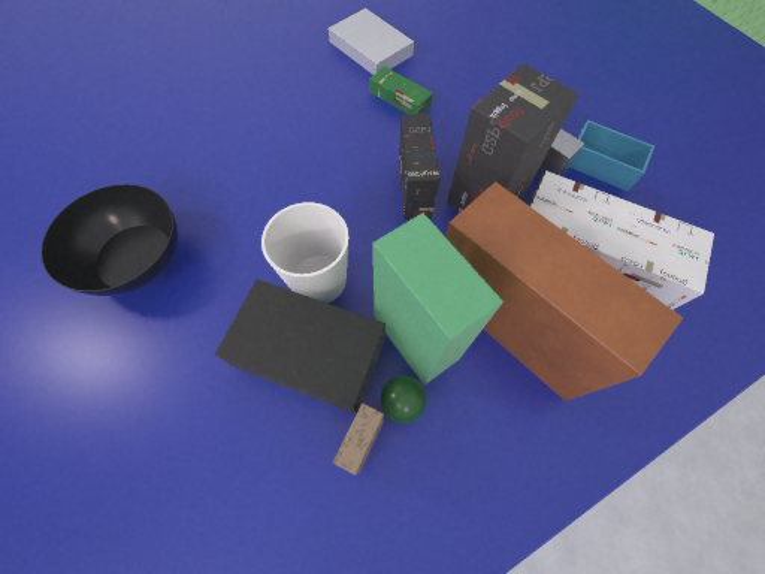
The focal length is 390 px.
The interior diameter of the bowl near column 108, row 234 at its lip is 12.5 cm.
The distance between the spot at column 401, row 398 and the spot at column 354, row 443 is 6.0 cm.
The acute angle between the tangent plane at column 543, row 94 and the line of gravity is 90°.
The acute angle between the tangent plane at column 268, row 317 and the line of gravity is 90°.
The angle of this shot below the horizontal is 65°.
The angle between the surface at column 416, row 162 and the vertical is 90°.
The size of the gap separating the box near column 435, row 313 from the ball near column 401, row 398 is 0.6 cm.
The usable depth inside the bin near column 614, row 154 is 3.0 cm.
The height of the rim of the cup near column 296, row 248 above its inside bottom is 8.3 cm.
